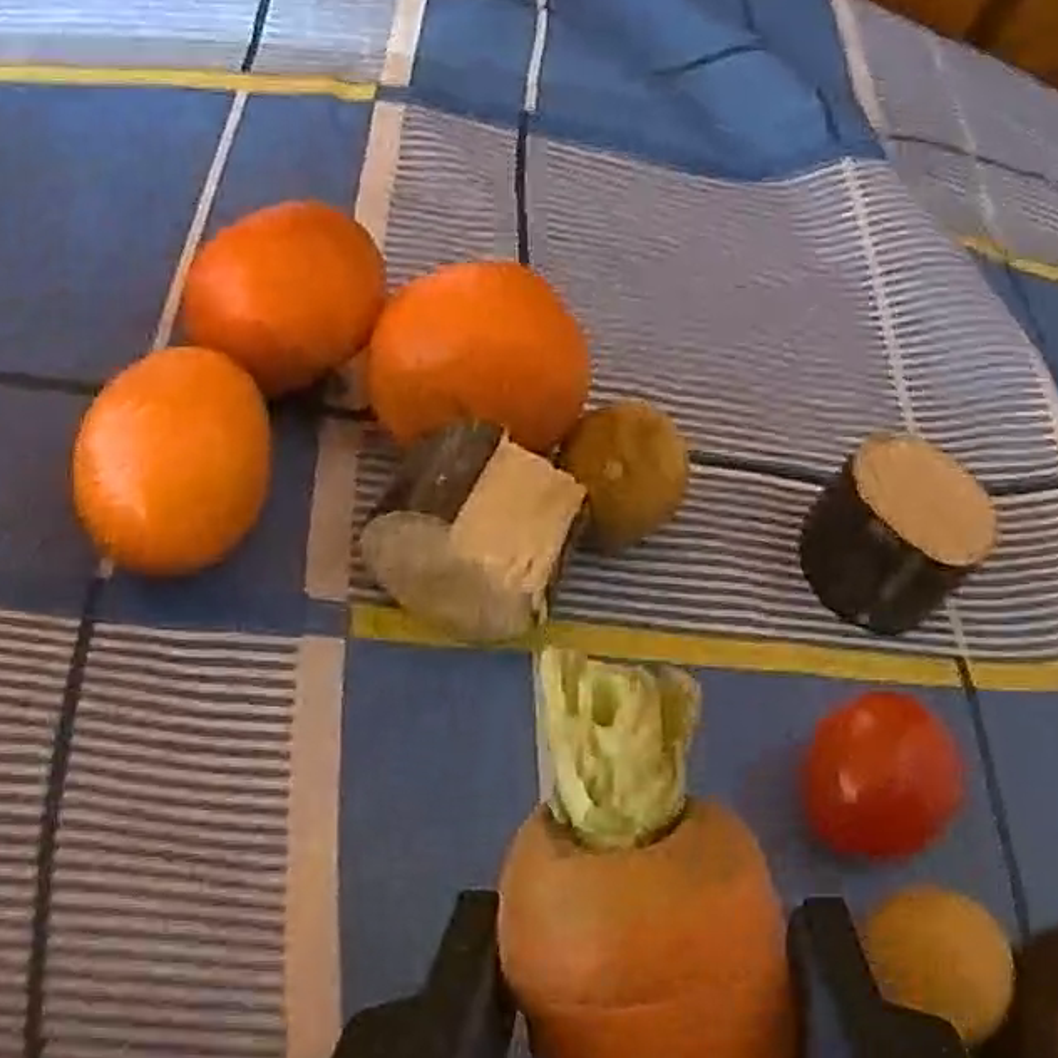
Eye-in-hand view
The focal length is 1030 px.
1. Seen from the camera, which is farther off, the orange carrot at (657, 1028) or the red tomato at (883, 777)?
The red tomato
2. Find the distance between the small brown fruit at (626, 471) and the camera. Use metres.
0.184 m
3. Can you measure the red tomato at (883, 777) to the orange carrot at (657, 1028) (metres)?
0.084 m
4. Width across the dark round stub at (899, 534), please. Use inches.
1.6 in
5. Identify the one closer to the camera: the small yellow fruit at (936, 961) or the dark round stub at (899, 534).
The small yellow fruit
